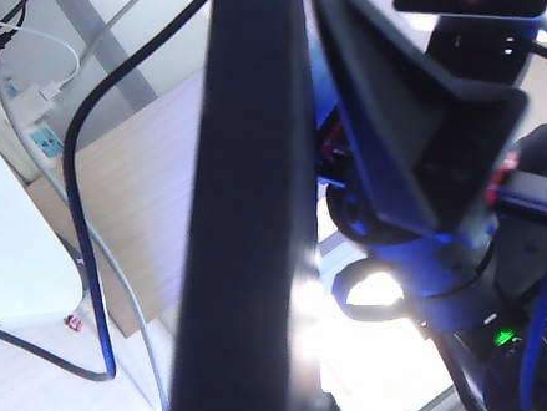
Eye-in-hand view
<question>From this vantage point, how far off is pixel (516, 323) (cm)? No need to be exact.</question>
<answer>Roughly 28 centimetres</answer>
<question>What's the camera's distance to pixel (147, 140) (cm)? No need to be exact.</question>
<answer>Roughly 63 centimetres</answer>
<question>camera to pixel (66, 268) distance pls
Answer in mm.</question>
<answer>Roughly 480 millimetres</answer>
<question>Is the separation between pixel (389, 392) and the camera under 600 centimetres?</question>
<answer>Yes</answer>
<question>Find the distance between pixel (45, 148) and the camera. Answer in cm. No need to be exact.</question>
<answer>Roughly 67 centimetres</answer>
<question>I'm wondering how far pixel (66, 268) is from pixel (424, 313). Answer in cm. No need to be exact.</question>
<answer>Roughly 32 centimetres</answer>
